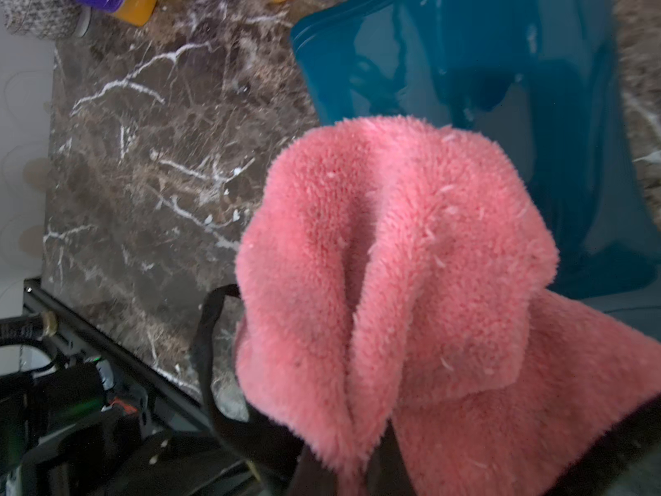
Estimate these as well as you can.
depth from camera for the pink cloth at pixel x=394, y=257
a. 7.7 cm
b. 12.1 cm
a.
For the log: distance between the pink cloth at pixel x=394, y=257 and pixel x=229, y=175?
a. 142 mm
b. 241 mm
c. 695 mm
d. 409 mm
b.
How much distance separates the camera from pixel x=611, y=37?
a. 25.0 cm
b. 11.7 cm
b.
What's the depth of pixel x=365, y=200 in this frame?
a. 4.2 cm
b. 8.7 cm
b.
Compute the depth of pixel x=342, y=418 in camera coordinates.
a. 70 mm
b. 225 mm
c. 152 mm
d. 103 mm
a.
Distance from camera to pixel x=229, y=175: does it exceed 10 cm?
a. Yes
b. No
a.
